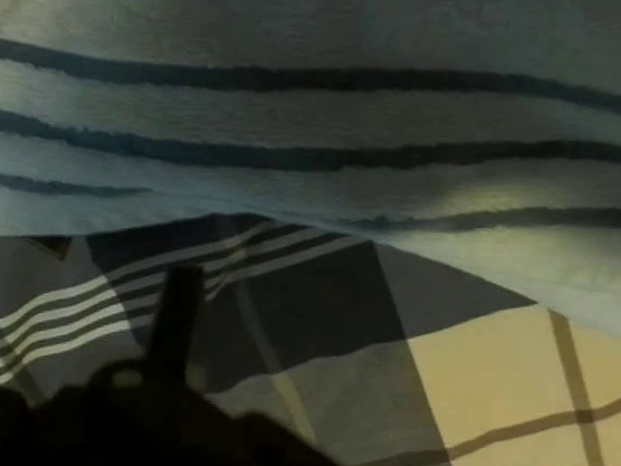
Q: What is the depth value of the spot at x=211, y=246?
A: 42.3 cm.
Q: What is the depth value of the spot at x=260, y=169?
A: 26.6 cm.
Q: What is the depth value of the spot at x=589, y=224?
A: 27.9 cm.
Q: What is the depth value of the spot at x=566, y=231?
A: 28.1 cm.
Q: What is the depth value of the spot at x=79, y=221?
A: 29.0 cm.
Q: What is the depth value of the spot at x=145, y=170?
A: 26.7 cm.
